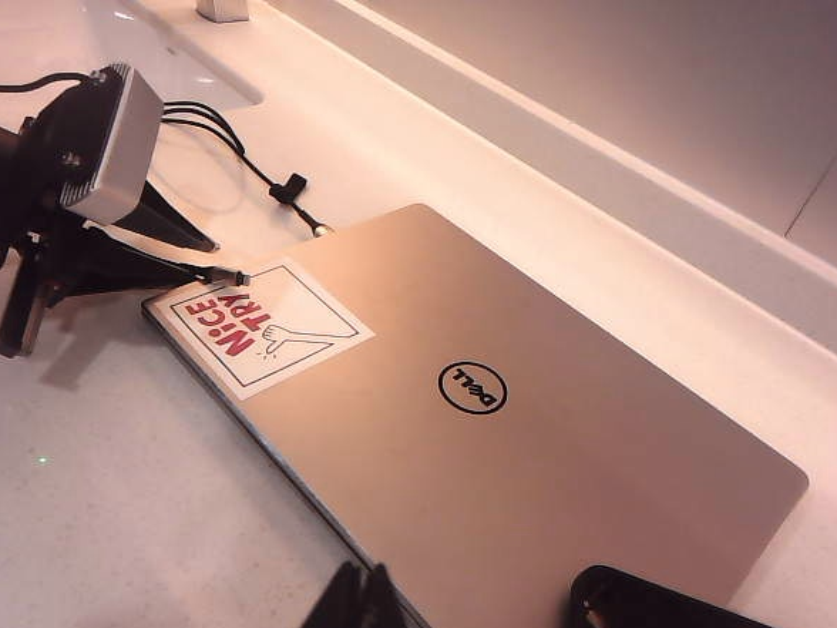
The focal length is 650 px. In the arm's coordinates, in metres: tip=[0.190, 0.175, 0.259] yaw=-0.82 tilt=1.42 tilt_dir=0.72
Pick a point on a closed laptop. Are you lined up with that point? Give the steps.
Closed laptop: pixel (504, 429)
Where the gripper would land, going straight down: below the image
Offset right in the image ≈ 0.083 m
Offset up in the image ≈ 0.187 m
Image right, in the arm's axes = (cos(yaw), sin(yaw)) = (cos(-0.82), sin(-0.82)) = (0.682, -0.731)
Image up, in the arm's axes = (-sin(yaw), cos(yaw)) = (0.731, 0.682)
Move = offset right * image right + offset up * image up = 0.083 * (0.682, -0.731) + 0.187 * (0.731, 0.682) = (0.193, 0.067) m
New position = tip + move = (0.190, 0.175) + (0.193, 0.067) = (0.383, 0.242) m
Distance to move = sqrt(0.193^2 + 0.067^2) = 0.204 m
Lined up (within 0.02 m)? 0.204 >= 0.02, so no
